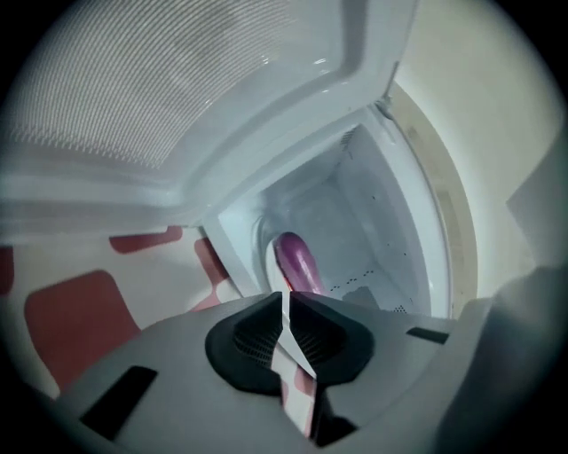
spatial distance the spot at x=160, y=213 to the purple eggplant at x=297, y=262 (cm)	16.0
